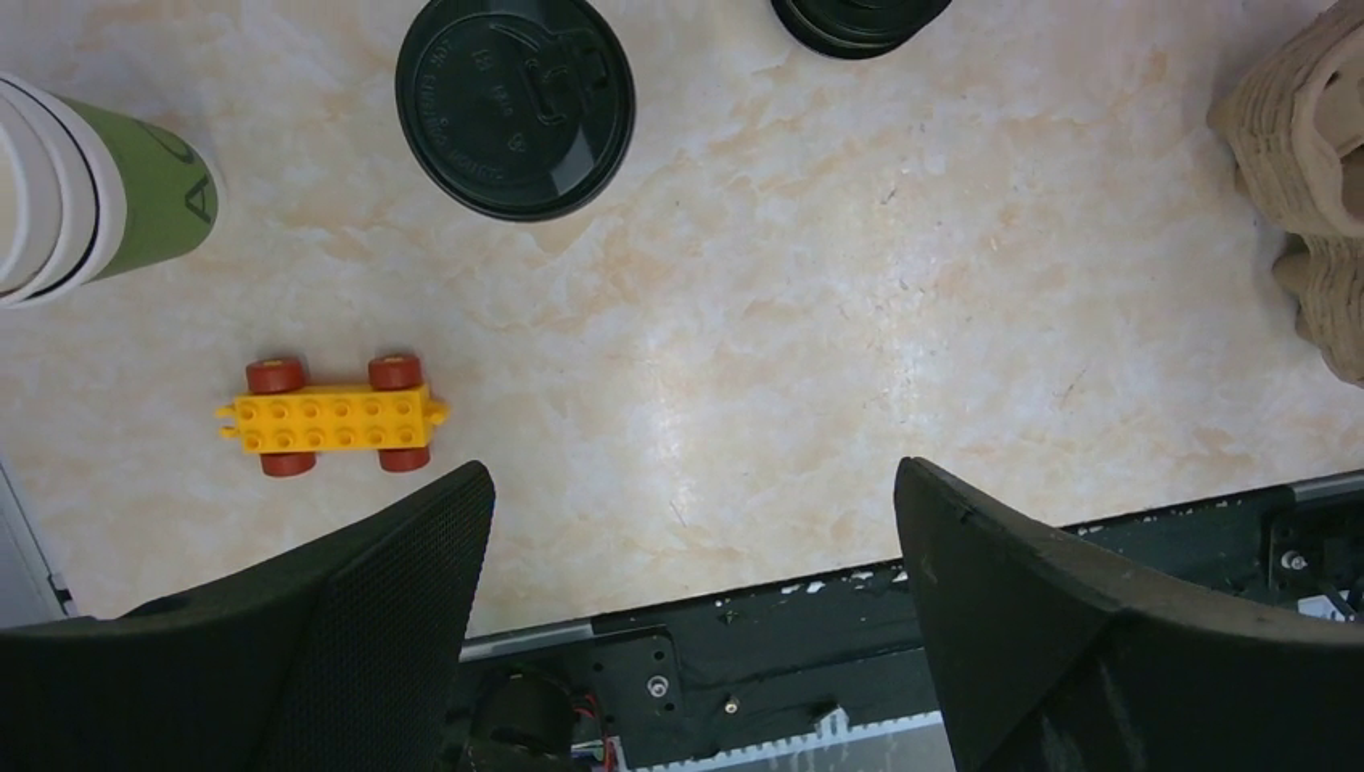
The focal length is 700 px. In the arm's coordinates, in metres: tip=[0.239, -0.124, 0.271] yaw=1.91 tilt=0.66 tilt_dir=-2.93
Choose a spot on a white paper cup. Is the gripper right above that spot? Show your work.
White paper cup: pixel (63, 153)
Going straight down, the gripper lands at: (648, 325)
Offset right in the picture: about -0.209 m
Offset up in the picture: about 0.080 m
Picture right, in the arm's axes = (cos(yaw), sin(yaw)) = (cos(1.91), sin(1.91)) = (-0.333, 0.943)
Picture up, in the arm's axes = (-sin(yaw), cos(yaw)) = (-0.943, -0.333)
Move = offset right * picture right + offset up * picture up = -0.209 * (-0.333, 0.943) + 0.080 * (-0.943, -0.333) = (-0.006, -0.224) m
Target = tip + move = (0.239, -0.124) + (-0.006, -0.224) = (0.233, -0.348) m
Length of the move = sqrt((-0.006)^2 + (-0.224)^2) = 0.224 m
Lined up (within 0.02 m)? 0.224 >= 0.02, so no
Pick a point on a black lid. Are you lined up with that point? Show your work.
Black lid: pixel (513, 68)
Going straight down, the gripper lands at: (648, 325)
Offset right in the picture: about -0.052 m
Offset up in the picture: about 0.112 m
Picture right, in the arm's axes = (cos(yaw), sin(yaw)) = (cos(1.91), sin(1.91)) = (-0.333, 0.943)
Picture up, in the arm's axes = (-sin(yaw), cos(yaw)) = (-0.943, -0.333)
Move = offset right * picture right + offset up * picture up = -0.052 * (-0.333, 0.943) + 0.112 * (-0.943, -0.333) = (-0.088, -0.086) m
Target = tip + move = (0.239, -0.124) + (-0.088, -0.086) = (0.151, -0.210) m
Length of the move = sqrt((-0.088)^2 + (-0.086)^2) = 0.123 m
Lined up (within 0.02 m)? 0.123 >= 0.02, so no
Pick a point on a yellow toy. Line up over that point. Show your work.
Yellow toy: pixel (296, 418)
Going straight down, the gripper lands at: (648, 325)
Offset right in the picture: about -0.188 m
Offset up in the picture: about -0.043 m
Picture right, in the arm's axes = (cos(yaw), sin(yaw)) = (cos(1.91), sin(1.91)) = (-0.333, 0.943)
Picture up, in the arm's axes = (-sin(yaw), cos(yaw)) = (-0.943, -0.333)
Move = offset right * picture right + offset up * picture up = -0.188 * (-0.333, 0.943) + (-0.043) * (-0.943, -0.333) = (0.103, -0.163) m
Target = tip + move = (0.239, -0.124) + (0.103, -0.163) = (0.342, -0.287) m
Length of the move = sqrt(0.103^2 + (-0.163)^2) = 0.193 m
Lined up already (within 0.02 m)? 0.193 >= 0.02, so no
